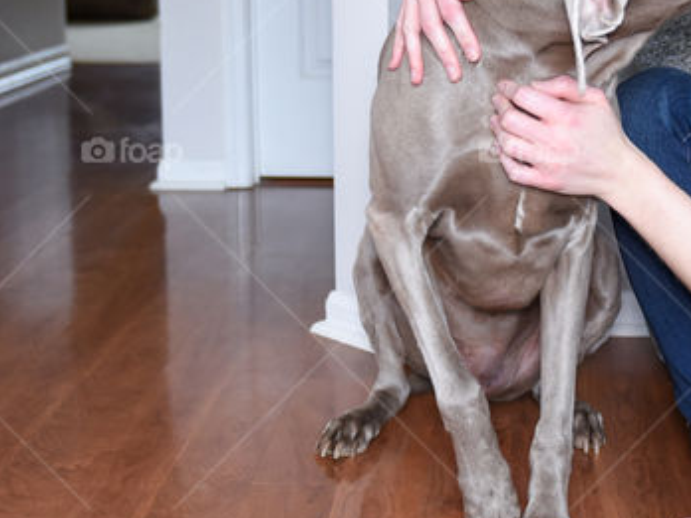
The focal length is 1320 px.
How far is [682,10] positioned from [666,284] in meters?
0.37

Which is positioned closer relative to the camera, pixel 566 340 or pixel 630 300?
pixel 566 340

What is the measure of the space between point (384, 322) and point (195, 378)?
458mm

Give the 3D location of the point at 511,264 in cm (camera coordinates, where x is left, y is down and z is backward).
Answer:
(-23, 1, -184)

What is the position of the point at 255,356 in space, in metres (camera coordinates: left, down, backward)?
(0.17, 0.18, -2.55)

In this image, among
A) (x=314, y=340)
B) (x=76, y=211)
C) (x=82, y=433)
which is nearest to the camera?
(x=82, y=433)

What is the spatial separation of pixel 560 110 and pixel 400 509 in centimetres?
64

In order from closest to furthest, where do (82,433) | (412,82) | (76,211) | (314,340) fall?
(412,82) → (82,433) → (314,340) → (76,211)

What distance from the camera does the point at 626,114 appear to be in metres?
1.77

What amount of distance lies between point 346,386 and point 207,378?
0.26 m

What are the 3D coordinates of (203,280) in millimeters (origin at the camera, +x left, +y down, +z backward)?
(320, 48, -3084)

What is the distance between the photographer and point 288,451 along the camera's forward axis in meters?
2.09

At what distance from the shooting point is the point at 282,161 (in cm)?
424

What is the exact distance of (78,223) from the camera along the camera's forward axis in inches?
143

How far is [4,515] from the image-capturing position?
1.88m

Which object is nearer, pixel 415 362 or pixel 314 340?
pixel 415 362

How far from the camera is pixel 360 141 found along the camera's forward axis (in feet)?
8.14

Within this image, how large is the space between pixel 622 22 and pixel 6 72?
5.19 m

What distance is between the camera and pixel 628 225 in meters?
1.77

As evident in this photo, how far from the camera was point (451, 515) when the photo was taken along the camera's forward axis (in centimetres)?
186

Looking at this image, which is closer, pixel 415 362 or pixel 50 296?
pixel 415 362

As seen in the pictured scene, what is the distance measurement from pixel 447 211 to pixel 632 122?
280 mm

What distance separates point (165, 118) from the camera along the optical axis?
4.16m
